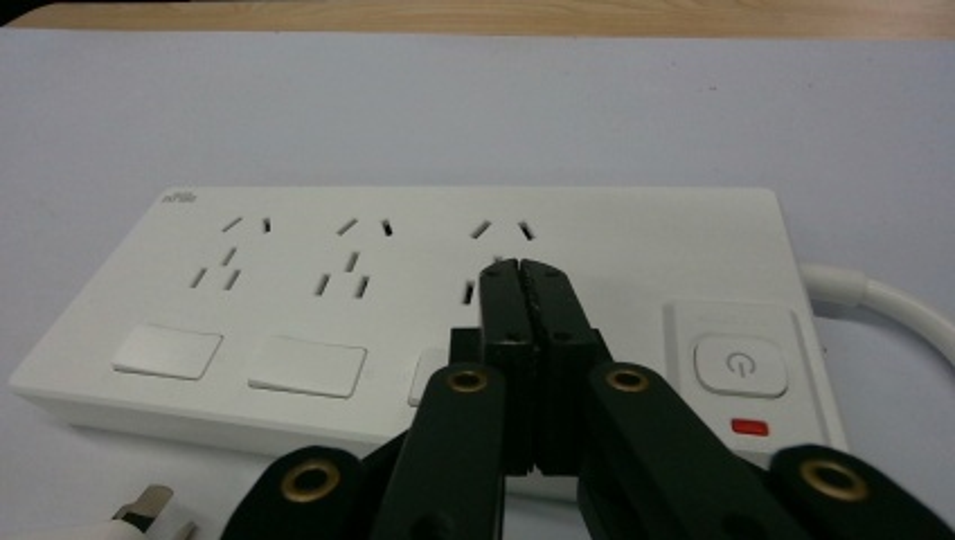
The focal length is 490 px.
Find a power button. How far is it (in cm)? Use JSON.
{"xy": [742, 365], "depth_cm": 10.5}
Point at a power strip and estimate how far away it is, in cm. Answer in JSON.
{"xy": [251, 336], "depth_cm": 13.4}
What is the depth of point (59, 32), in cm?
40.0
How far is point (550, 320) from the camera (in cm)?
8.1
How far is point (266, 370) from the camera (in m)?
0.126
